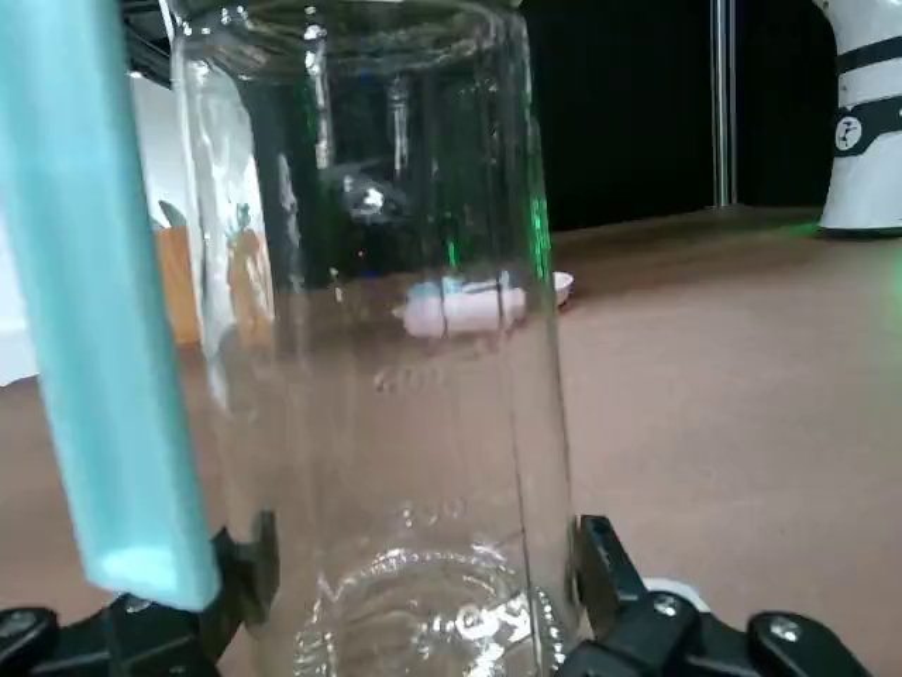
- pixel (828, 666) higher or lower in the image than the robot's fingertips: Lower.
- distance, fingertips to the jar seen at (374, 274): 8 centimeters.
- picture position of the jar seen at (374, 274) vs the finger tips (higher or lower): Higher.
